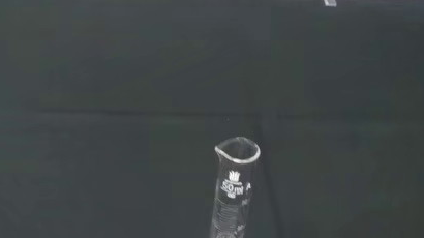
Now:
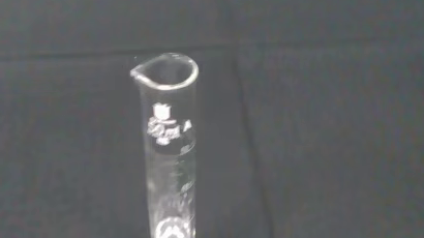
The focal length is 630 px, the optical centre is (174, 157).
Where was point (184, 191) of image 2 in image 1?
[238, 231]
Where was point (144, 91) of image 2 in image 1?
[222, 161]
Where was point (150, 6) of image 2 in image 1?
[191, 76]
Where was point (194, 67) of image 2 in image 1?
[258, 149]
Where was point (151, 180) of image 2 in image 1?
[216, 220]
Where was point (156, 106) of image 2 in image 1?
[230, 172]
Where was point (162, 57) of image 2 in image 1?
[236, 139]
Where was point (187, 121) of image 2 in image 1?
[248, 184]
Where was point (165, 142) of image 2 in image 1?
[233, 196]
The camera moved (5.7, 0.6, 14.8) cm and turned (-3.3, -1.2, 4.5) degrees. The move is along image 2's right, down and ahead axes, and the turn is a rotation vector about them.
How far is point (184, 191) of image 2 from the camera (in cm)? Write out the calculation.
Match in image 1: (238, 231)
Lens distortion: small
With the camera's turn undone = (238, 231) rotated by (3.3, 1.2, -4.5) degrees = (255, 189)
Disparity in x = 255 − 184 = 71 px
Pixels from centre = 255 − 174 = 81 px
Depth = (focal length × move right − pixels from centre × move ahead) / disparity = (630 × 5.7 − 81 × 14.8) / 71 = (3591 − 1198.8) / 71 = 2392.2 / 71 = 33.7 cm
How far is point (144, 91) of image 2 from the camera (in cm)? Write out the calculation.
Match in image 1: (222, 161)
Lens distortion: small
With the camera's turn undone = (222, 161) rotated by (3.3, 1.2, -4.5) degrees = (234, 120)
Disparity in x = 234 − 144 = 90 px
Pixels from centre = 234 − 174 = 60 px
Depth = (focal length × move right − pixels from centre × move ahead) / disparity = (630 × 5.7 − 60 × 14.8) / 90 = (3591 − 888) / 90 = 2703 / 90 = 30.0 cm
